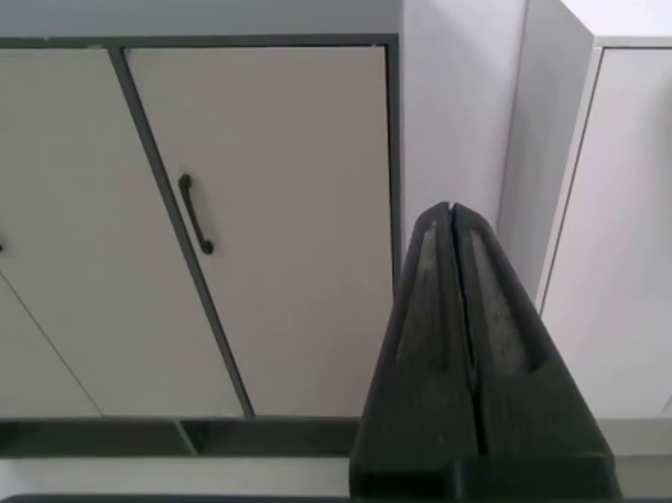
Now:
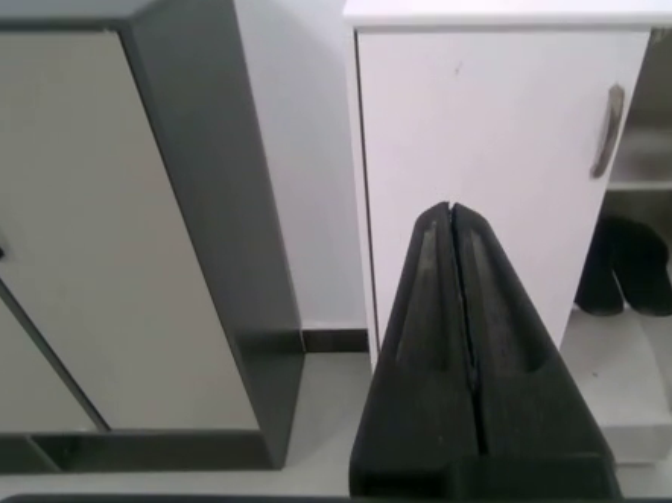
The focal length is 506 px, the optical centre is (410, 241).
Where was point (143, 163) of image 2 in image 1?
[373, 166]
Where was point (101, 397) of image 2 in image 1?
[256, 385]
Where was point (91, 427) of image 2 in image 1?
[239, 413]
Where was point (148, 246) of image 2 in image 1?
[351, 243]
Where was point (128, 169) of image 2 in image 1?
[357, 172]
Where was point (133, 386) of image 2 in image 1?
[290, 375]
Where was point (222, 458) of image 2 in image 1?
[350, 445]
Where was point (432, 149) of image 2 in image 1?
[640, 156]
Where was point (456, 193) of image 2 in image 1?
[650, 196]
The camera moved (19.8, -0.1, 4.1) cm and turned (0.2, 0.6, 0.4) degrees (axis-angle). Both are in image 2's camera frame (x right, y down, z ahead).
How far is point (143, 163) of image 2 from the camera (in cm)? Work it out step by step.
In image 1: (373, 166)
Lens distortion: small
Corrected for the turn = (373, 166) rotated by (-0.2, -0.6, -0.4) degrees = (367, 168)
Parallax in x = 367 − 143 = 224 px
Pixels from centre = 367 − 410 = -43 px
Depth = (focal length × move right − pixels from centre × move ahead) ÷ parallax = (506 × 19.8 − (-43) × 4.1) ÷ 224 = (10018.8 − (-176.3)) ÷ 224 = 10195.1 ÷ 224 = 45.5 cm
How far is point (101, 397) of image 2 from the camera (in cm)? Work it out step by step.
In image 1: (256, 385)
Lens distortion: small
Corrected for the turn = (256, 385) rotated by (-0.2, -0.6, -0.4) degrees = (251, 388)
Parallax in x = 251 − 101 = 150 px
Pixels from centre = 251 − 410 = -159 px
Depth = (focal length × move right − pixels from centre × move ahead) ÷ parallax = (506 × 19.8 − (-159) × 4.1) ÷ 150 = (10018.8 − (-651.9)) ÷ 150 = 10670.7 ÷ 150 = 71.1 cm
